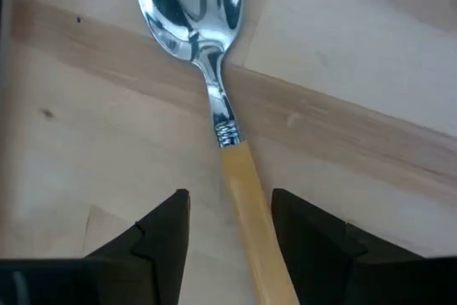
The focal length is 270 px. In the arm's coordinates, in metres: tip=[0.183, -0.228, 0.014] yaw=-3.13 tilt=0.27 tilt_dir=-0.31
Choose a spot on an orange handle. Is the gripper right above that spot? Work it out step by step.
Orange handle: at (244, 174)
Going straight down, the gripper lands at: (240, 185)
Offset right in the picture ≈ 0.001 m
Offset up in the picture ≈ 0.006 m
Picture right, in the arm's axes = (cos(yaw), sin(yaw)) = (cos(-3.13), sin(-3.13)) = (-1.000, -0.012)
Picture up, in the arm's axes = (-sin(yaw), cos(yaw)) = (0.012, -1.000)
Move = offset right × picture right + offset up × picture up = 0.001 × (-1.000, -0.012) + 0.006 × (0.012, -1.000) = (-0.001, -0.006) m
New position = tip + move = (0.183, -0.228) + (-0.001, -0.006) = (0.182, -0.234) m
Length of the move = √((-0.001)² + (-0.006)²) = 0.006 m
Lined up (within 0.02 m)? 0.006 < 0.02, so yes
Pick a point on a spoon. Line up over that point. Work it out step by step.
Spoon: at (193, 25)
Going straight down, the gripper lands at: (240, 185)
Offset right in the picture ≈ -0.023 m
Offset up in the picture ≈ 0.071 m
Picture right, in the arm's axes = (cos(yaw), sin(yaw)) = (cos(-3.13), sin(-3.13)) = (-1.000, -0.012)
Picture up, in the arm's axes = (-sin(yaw), cos(yaw)) = (0.012, -1.000)
Move = offset right × picture right + offset up × picture up = -0.023 × (-1.000, -0.012) + 0.071 × (0.012, -1.000) = (0.024, -0.071) m
New position = tip + move = (0.183, -0.228) + (0.024, -0.071) = (0.207, -0.299) m
Length of the move = √(0.024² + (-0.071)²) = 0.075 m
Lined up to begin with (within 0.02 m)? 0.075 ≥ 0.02, so no
